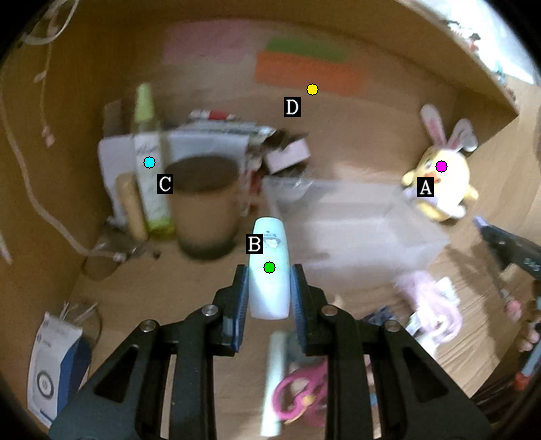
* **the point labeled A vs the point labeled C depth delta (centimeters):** 12.6
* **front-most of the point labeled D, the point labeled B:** point labeled B
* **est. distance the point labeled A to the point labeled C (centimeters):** 54.2
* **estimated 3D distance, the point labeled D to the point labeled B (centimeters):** 35.8
